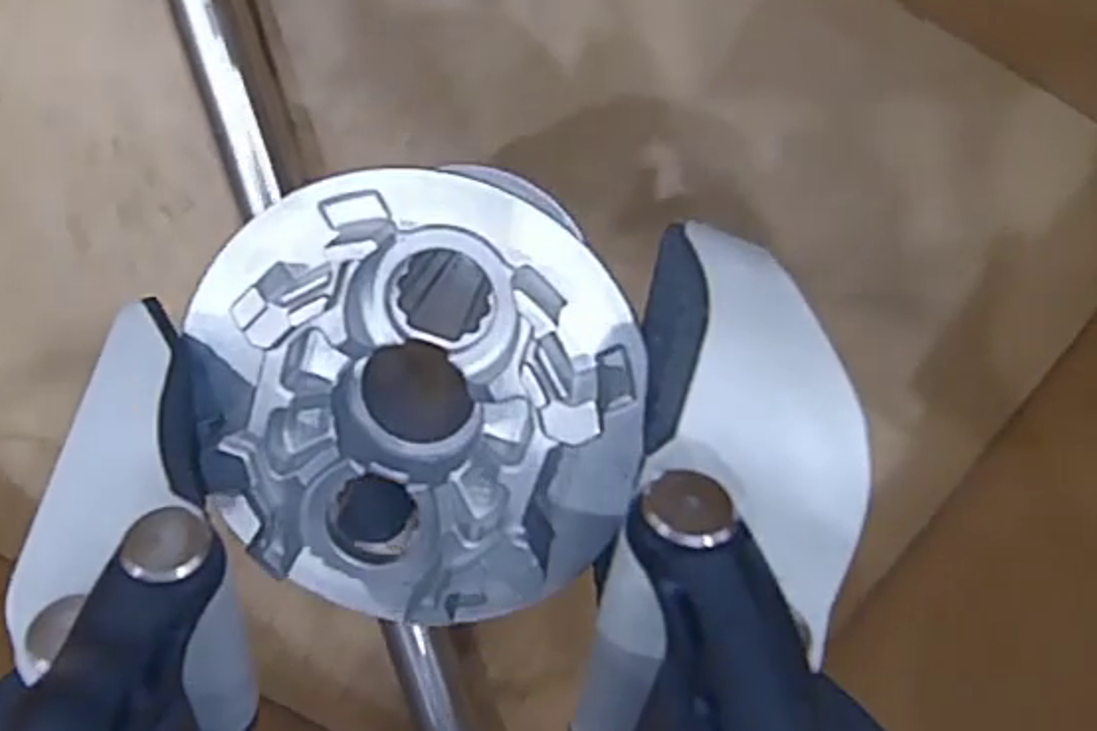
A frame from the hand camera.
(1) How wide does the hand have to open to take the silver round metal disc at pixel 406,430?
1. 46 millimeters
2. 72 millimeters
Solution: 1. 46 millimeters
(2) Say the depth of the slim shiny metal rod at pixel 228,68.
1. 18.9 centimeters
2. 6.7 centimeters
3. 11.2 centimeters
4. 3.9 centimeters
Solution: 1. 18.9 centimeters
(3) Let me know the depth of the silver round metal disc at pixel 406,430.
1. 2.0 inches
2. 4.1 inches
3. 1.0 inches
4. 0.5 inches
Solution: 2. 4.1 inches
